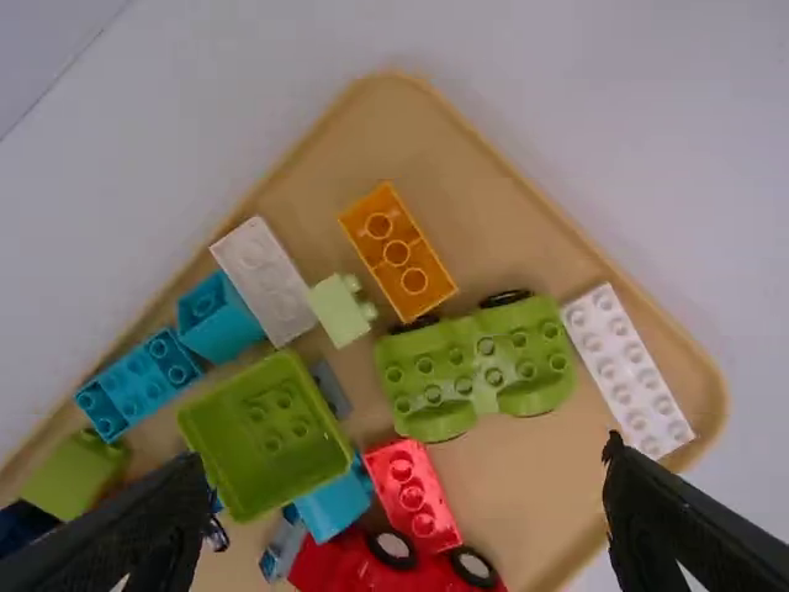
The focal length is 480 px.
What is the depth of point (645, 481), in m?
0.079
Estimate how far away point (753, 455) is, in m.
0.264
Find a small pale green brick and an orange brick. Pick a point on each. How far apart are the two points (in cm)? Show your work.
Small pale green brick: pixel (347, 317), depth ≈ 23.3 cm
Orange brick: pixel (392, 247), depth ≈ 24.0 cm
Difference in the image plane ≈ 4.1 cm
Depth difference = 24.0 − 23.3 = 0.7 cm
Straight-line distance = √(difference in the image plane² + depth difference²) = √(4.1² + 0.7²) = 4.2 cm
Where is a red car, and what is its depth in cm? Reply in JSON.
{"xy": [358, 561], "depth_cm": 23.3}
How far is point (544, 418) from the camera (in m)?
0.263
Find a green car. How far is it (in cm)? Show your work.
Position in the image: (499, 358)
Edges: (386, 394), (568, 339)
Span in pixels = √((568 − 386)² + (394 − 339)²) = 190 px
True span ≈ 9.5 cm
Depth = focal length × true span / span in pixels = 480 × 9.5 / 190 = 24.0 cm
